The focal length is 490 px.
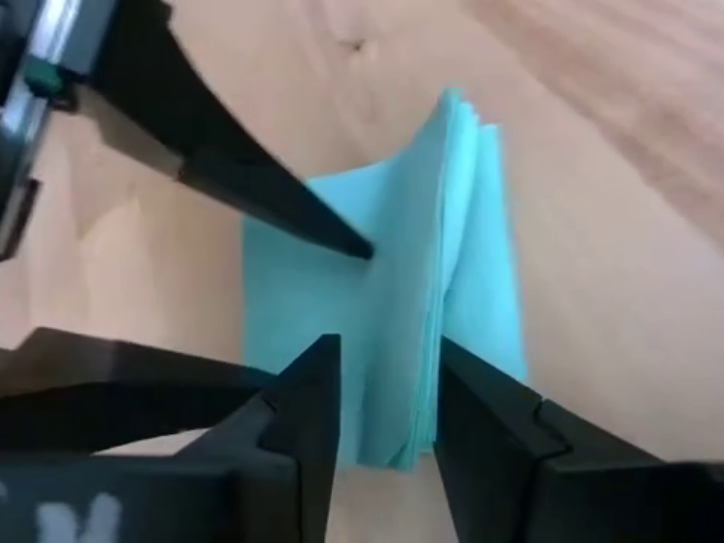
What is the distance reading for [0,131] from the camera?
0.09 metres

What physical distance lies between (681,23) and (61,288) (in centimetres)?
24.1

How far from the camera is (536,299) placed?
0.10 meters

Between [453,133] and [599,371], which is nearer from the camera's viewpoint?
[599,371]

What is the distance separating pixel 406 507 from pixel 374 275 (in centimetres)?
5.3

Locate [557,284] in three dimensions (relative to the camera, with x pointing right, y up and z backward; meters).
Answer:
(0.038, -0.003, -0.098)

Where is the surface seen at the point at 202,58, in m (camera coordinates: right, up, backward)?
(-0.066, 0.089, -0.199)

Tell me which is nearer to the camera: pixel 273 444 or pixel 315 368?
pixel 273 444

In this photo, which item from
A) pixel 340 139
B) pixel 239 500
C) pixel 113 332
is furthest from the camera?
pixel 113 332

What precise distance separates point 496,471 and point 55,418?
0.08m

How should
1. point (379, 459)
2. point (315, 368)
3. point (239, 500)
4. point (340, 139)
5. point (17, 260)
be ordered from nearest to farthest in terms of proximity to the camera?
point (239, 500), point (315, 368), point (379, 459), point (340, 139), point (17, 260)

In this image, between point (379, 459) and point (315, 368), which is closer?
point (315, 368)

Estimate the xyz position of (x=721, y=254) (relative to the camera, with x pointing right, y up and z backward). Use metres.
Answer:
(0.062, 0.003, -0.088)

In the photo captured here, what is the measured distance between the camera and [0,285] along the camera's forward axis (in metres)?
0.26

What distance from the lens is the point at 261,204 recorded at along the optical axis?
0.361 feet

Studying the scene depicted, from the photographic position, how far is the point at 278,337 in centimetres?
13.7

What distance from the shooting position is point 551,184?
106 millimetres

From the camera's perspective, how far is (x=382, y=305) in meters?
0.12

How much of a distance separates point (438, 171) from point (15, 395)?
3.78 inches

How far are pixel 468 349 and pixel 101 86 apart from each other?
0.09 m

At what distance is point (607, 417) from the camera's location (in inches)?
3.52

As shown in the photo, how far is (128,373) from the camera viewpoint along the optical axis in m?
0.10

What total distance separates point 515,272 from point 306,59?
105mm
